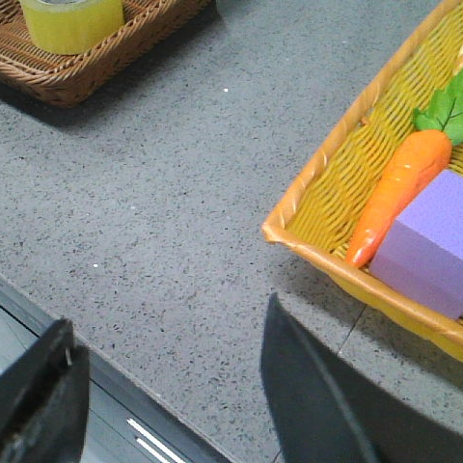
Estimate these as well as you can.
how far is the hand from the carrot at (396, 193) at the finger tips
It measures 28.5 cm.

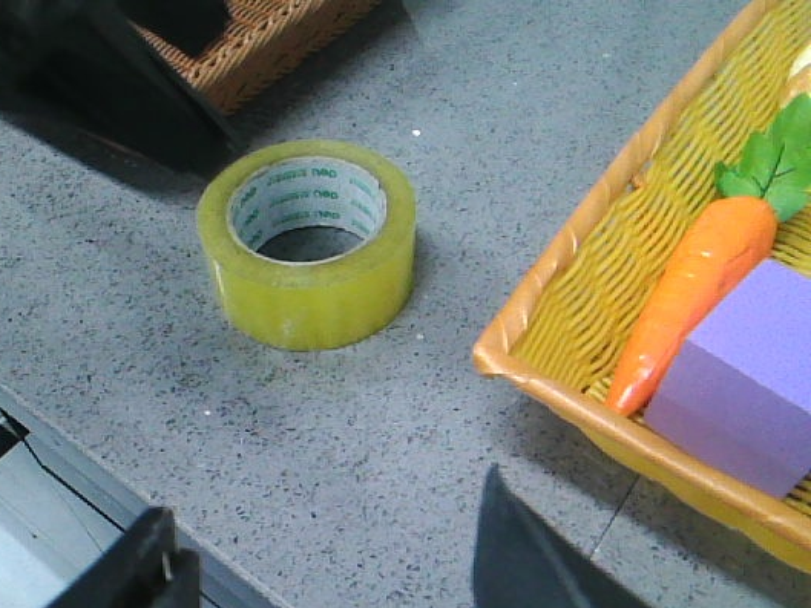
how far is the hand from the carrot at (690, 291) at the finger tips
It measures 28.6 cm.

